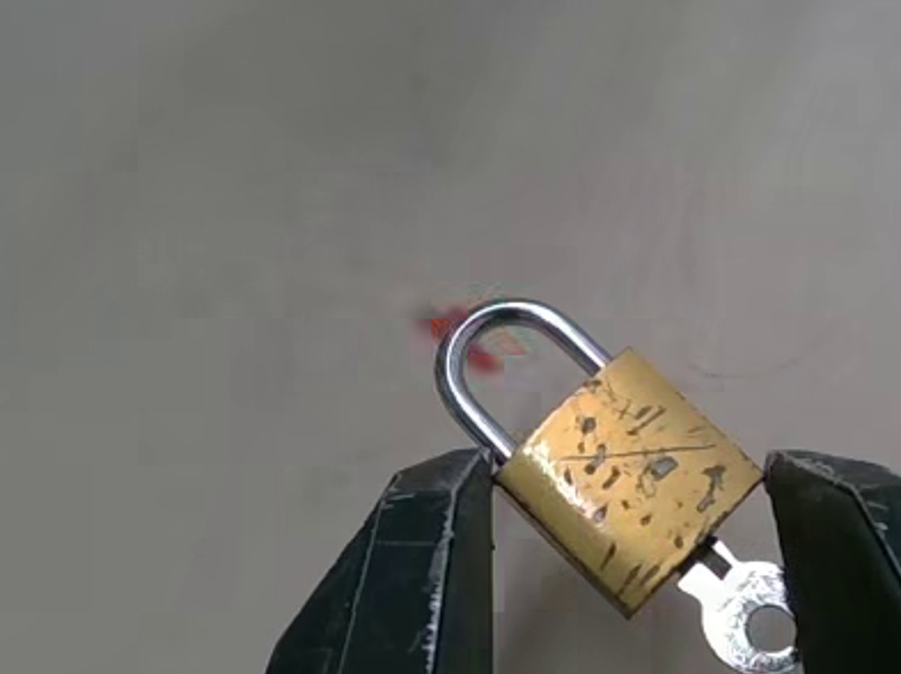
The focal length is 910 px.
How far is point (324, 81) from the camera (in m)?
0.152
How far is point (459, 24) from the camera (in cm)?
15.9
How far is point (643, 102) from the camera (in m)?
0.155
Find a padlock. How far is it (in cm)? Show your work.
Position in the image: (627, 475)
Opposite edges: (564, 555), (702, 417)
Size in pixels = √((702 - 564)² + (555 - 417)²) = 195 px
True size ≈ 2.3 cm
Distance = focal length · true size / size in pixels = 910 · 2.3 / 195 = 10.7 cm
